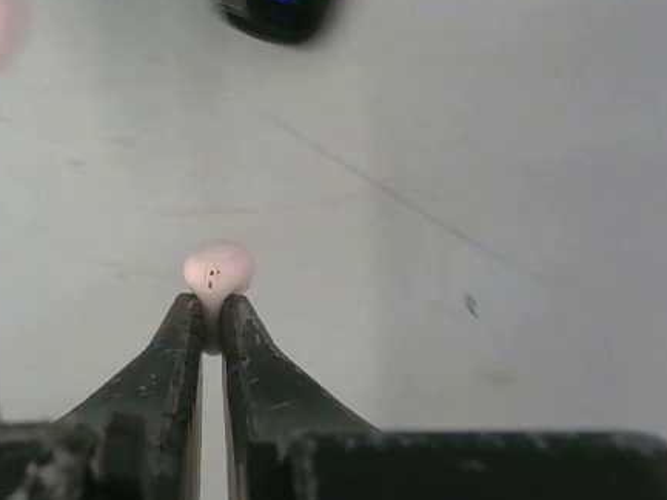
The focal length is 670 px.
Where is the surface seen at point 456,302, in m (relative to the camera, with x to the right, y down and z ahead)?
(0.062, 0.027, 0.365)

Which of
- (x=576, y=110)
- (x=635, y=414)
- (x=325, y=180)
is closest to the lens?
(x=325, y=180)

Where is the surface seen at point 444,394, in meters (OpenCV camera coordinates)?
(0.058, 0.078, 0.379)

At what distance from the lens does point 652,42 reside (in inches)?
13.97

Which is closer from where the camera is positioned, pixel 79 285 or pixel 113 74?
pixel 113 74

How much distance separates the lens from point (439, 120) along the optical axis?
33.6cm

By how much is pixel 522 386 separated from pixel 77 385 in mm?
241

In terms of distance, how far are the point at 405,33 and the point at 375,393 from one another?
0.611 ft

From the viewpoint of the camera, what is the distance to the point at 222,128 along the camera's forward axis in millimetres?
309

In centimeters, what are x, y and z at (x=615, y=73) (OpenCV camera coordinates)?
(13.7, -8.8, 35.4)

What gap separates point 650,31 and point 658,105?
37mm

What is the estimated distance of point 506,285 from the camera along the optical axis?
37.0cm

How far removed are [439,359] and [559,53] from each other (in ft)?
0.55

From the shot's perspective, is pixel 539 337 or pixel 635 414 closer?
pixel 539 337

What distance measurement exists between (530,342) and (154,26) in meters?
0.26

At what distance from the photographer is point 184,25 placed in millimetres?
292

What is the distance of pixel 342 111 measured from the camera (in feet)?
1.06

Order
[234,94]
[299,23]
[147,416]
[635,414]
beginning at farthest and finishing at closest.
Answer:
[635,414] > [234,94] > [299,23] > [147,416]

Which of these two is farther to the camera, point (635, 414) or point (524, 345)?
point (635, 414)

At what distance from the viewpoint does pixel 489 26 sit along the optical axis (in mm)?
330

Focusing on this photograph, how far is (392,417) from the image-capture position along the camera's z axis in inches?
14.75

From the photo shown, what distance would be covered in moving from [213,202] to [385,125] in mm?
92

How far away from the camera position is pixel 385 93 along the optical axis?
32.5 centimetres
